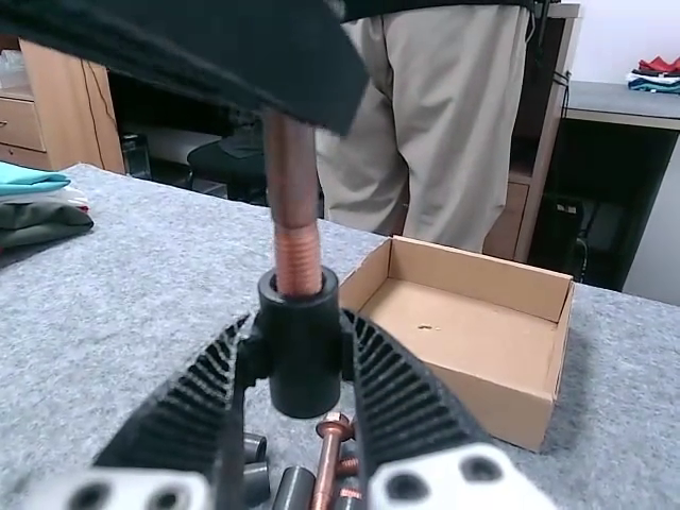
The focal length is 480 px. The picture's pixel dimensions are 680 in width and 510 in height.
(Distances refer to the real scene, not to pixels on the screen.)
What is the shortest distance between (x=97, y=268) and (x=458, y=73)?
0.499 metres

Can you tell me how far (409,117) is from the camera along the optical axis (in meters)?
0.692

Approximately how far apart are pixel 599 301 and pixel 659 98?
3.414 ft

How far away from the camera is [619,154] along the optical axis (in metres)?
1.249

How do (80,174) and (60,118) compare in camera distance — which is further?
(60,118)

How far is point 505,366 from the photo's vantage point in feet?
1.073

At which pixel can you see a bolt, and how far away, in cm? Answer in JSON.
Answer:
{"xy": [327, 459], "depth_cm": 23.9}

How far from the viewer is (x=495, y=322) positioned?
14.61 inches

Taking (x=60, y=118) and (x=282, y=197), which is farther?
(x=60, y=118)

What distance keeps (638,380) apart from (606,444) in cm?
6.5

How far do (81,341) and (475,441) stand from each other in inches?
13.15

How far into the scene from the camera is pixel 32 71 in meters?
1.313

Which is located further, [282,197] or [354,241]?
[354,241]

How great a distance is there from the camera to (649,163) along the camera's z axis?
1.249 meters

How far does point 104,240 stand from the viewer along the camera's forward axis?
485mm

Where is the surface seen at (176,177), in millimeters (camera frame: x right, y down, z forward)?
(-626, -275, 1918)

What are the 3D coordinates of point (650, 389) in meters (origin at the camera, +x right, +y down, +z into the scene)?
(0.200, 0.090, 0.306)

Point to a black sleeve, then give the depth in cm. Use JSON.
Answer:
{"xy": [302, 343], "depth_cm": 11.7}

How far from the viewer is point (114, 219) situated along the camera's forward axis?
0.529 metres
